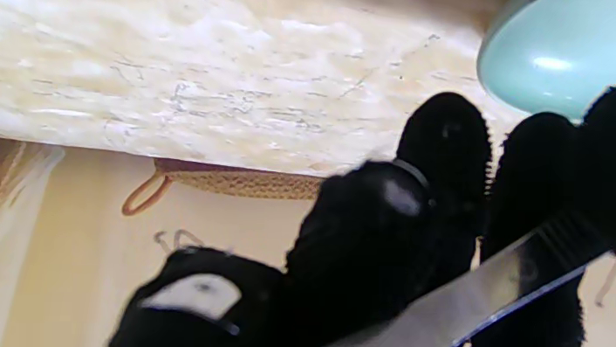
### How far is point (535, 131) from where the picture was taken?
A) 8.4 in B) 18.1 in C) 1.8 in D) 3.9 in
D

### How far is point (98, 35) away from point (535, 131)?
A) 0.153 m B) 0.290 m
A

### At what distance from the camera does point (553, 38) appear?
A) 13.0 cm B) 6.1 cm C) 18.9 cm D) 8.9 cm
A

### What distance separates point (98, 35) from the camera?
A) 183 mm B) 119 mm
A

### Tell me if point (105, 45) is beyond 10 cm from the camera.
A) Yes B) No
A

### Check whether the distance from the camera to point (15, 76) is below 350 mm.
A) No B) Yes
B

